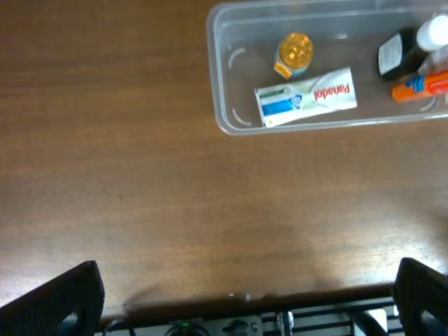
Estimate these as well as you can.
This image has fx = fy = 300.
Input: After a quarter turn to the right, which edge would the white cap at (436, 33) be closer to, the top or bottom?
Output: bottom
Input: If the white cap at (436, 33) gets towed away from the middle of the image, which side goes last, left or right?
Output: left
